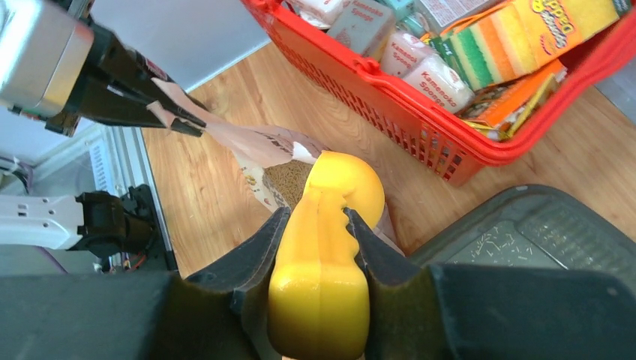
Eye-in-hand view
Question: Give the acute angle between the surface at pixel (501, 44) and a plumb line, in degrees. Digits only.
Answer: 25

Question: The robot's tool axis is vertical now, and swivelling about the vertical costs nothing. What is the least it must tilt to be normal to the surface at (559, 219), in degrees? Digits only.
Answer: 8

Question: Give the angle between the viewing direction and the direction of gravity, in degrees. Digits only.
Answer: 23

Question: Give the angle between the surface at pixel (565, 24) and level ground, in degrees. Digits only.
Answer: 35

